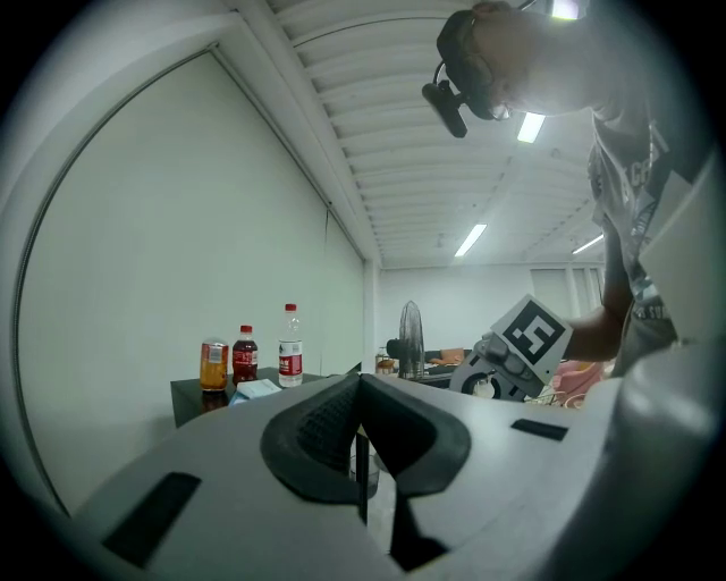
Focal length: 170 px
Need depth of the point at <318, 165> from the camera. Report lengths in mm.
~1377 mm
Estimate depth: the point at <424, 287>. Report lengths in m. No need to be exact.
~3.91 m
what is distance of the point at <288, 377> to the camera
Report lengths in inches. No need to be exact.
~16 in
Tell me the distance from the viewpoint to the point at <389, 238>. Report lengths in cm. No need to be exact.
~333 cm
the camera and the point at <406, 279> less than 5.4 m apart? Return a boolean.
True
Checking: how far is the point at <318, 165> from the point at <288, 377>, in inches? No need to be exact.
~68 in
